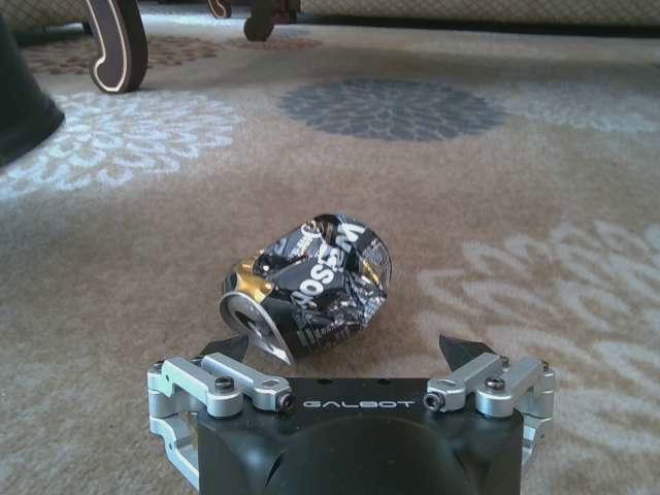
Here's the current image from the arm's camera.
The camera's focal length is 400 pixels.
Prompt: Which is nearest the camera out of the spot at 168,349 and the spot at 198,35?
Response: spot at 168,349

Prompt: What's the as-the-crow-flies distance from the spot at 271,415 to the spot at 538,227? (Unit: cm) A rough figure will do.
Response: 32

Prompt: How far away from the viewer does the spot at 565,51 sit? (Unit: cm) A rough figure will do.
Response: 118

